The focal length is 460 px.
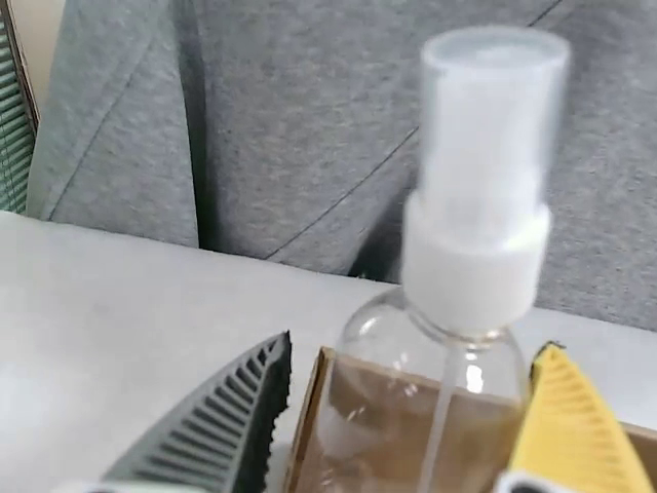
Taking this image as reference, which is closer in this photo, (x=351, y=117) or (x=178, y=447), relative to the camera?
(x=178, y=447)

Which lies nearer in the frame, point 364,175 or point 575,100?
point 575,100

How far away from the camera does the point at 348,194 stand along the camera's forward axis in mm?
243

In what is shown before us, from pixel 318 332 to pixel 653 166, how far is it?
0.578 feet

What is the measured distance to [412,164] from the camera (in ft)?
0.76

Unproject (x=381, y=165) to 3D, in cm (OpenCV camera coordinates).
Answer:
(2.6, -4.1, 23.1)

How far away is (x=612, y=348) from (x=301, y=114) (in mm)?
211

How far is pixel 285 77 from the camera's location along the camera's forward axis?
211 mm

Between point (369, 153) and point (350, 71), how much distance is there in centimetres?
4.0

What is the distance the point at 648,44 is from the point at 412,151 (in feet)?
0.34

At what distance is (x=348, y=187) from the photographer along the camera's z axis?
0.24m

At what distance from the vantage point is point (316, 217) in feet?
0.83

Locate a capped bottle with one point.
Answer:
[474, 248]

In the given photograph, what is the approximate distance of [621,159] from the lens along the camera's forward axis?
217 millimetres

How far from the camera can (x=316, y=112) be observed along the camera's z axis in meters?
0.22

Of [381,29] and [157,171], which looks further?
[157,171]

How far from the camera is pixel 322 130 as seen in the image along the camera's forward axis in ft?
0.73

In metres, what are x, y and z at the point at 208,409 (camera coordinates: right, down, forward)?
(-0.023, 0.030, 0.088)
